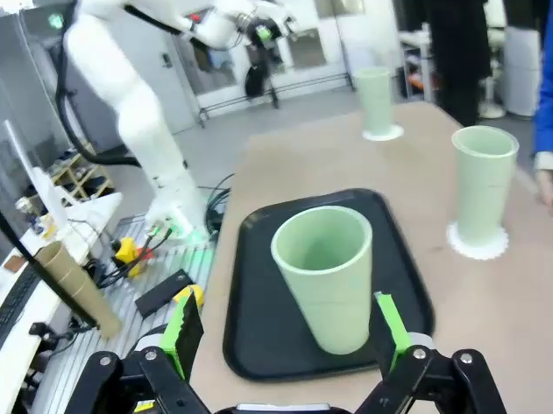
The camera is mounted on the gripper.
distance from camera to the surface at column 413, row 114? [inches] 31.9
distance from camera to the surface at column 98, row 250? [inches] 34.3
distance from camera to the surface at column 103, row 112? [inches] 164.2
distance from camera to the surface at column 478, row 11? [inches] 56.4
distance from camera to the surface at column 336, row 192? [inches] 23.0
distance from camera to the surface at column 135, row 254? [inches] 30.9
